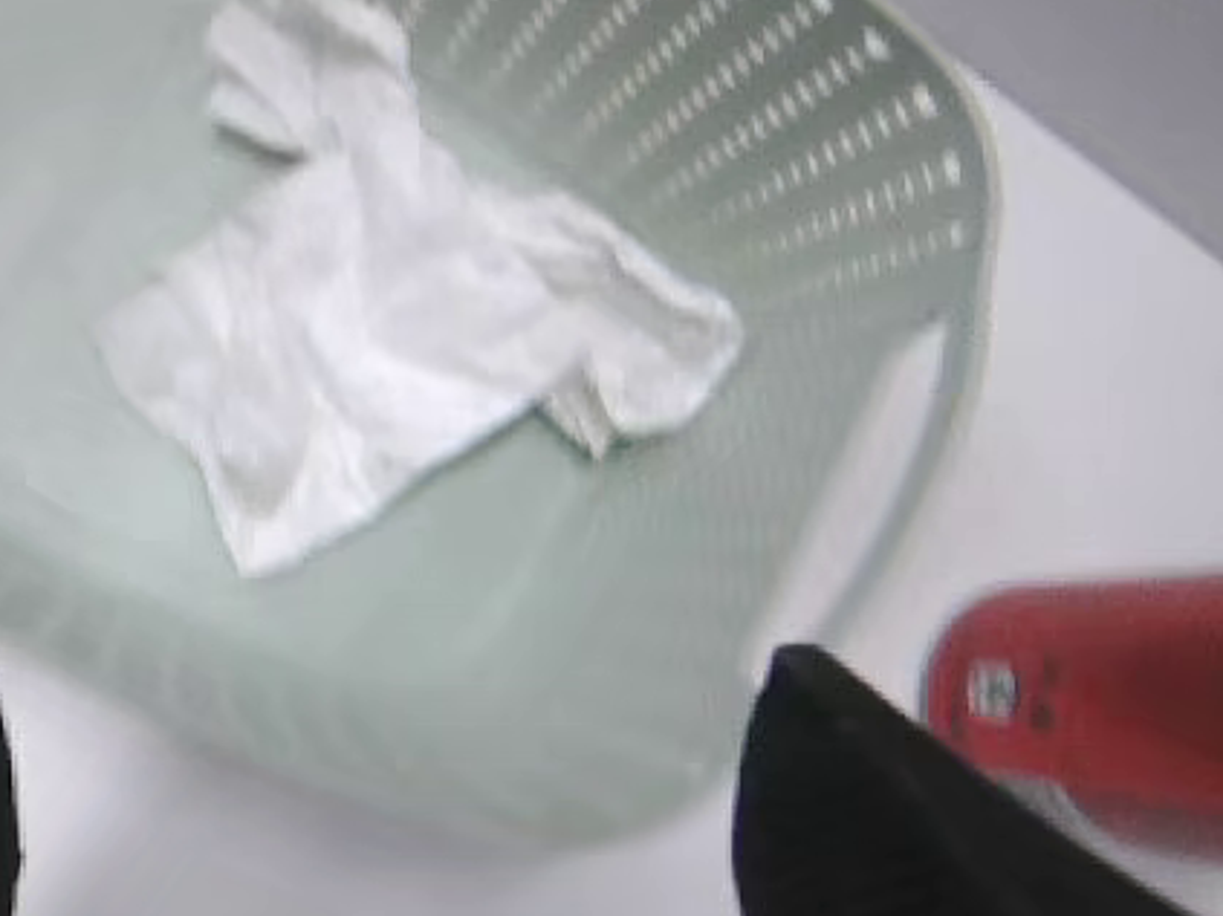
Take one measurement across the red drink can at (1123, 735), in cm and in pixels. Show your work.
True size ≈ 4.4 cm
Endpoints: (1123, 582), (1123, 833)
Apparent size = 833 - 582 = 251 px
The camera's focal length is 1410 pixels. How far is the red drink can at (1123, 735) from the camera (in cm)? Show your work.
Depth = focal length · true size / apparent size = 1410 · 4.4 / 251 = 24.7 cm
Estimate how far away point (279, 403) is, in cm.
27.6
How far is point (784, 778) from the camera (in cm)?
11.1
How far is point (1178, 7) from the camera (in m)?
0.29
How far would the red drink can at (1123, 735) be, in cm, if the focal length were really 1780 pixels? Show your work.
Depth = focal length · true size / apparent size = 1780 · 4.4 / 251 = 31.2 cm
